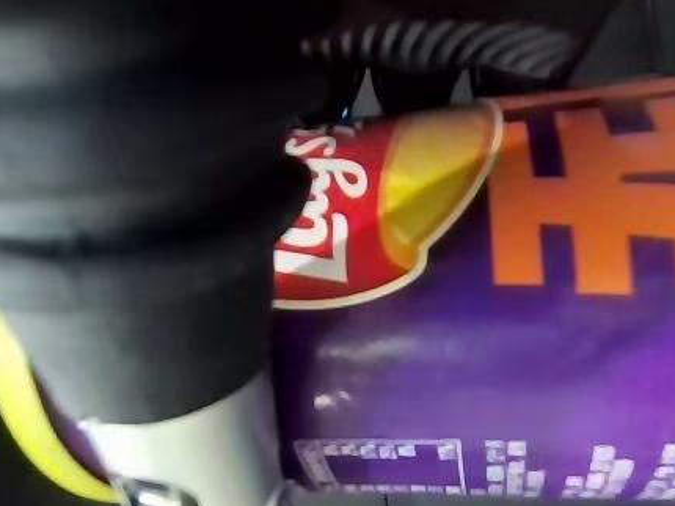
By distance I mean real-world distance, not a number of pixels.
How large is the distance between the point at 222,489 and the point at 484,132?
0.070m

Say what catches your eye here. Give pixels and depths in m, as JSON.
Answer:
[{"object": "purple chips can", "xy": [553, 335], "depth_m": 0.069}]

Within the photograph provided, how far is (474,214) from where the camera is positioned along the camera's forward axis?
0.247 ft

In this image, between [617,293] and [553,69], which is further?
[553,69]

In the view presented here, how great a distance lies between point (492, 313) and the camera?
0.231 ft

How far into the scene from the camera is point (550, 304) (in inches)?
2.74

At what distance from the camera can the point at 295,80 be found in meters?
0.057

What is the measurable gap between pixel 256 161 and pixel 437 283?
3.4 cm

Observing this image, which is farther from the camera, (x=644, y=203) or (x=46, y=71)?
(x=644, y=203)

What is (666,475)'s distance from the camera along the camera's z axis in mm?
73

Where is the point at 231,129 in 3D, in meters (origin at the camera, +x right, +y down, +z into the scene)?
(-0.011, -0.012, 0.050)

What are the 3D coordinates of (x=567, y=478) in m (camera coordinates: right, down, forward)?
(0.038, 0.037, 0.074)

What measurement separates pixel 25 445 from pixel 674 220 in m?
0.112

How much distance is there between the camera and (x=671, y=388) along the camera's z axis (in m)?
0.068

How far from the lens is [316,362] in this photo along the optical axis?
0.240ft

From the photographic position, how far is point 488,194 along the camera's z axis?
3.00 inches

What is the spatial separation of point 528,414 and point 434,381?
0.015 m

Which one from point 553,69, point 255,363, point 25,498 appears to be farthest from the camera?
point 25,498
